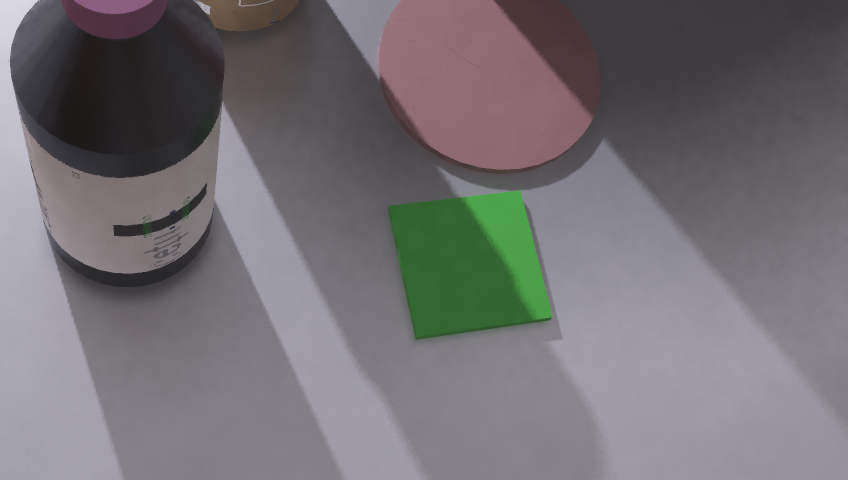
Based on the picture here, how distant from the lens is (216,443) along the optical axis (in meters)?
0.47

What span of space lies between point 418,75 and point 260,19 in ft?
0.23

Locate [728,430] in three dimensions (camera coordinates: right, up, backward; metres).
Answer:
(0.123, -0.077, -0.511)

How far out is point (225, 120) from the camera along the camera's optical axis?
1.715 feet

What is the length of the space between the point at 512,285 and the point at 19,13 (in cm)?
23.3

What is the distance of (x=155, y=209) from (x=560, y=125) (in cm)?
19.6

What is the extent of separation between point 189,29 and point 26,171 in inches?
5.84

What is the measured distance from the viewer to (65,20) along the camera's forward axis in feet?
1.19

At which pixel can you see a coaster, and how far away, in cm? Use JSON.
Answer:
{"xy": [489, 80], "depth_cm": 54.9}

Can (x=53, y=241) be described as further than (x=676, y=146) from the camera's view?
No

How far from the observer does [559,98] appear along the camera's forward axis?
552 millimetres

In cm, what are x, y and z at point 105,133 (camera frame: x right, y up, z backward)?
(-9.5, 3.2, -37.8)

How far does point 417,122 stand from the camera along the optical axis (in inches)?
21.04

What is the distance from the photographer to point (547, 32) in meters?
0.56

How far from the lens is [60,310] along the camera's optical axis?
479mm

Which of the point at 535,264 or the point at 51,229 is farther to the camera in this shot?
the point at 535,264

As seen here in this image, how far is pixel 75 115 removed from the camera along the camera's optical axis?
37.6 centimetres

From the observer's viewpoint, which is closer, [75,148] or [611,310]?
[75,148]
